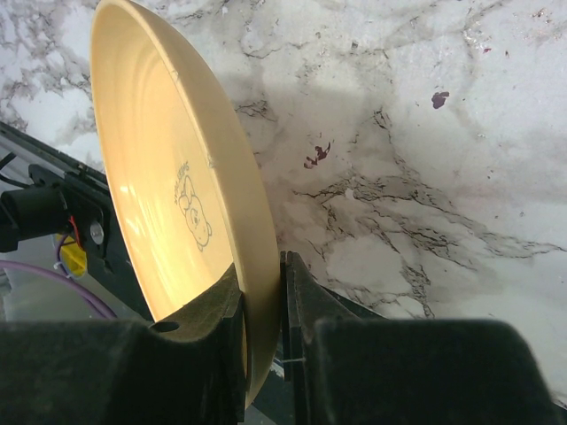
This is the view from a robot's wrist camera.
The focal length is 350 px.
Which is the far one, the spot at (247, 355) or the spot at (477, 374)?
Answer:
the spot at (247, 355)
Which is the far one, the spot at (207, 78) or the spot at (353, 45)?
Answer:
the spot at (353, 45)
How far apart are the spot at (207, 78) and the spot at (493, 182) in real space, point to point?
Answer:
approximately 15.5 cm
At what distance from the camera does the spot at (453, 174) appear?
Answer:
approximately 19.1 cm
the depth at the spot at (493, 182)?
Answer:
approximately 18.1 cm
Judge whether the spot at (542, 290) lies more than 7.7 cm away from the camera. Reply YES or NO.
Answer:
YES
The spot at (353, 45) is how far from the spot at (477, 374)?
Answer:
approximately 21.4 cm
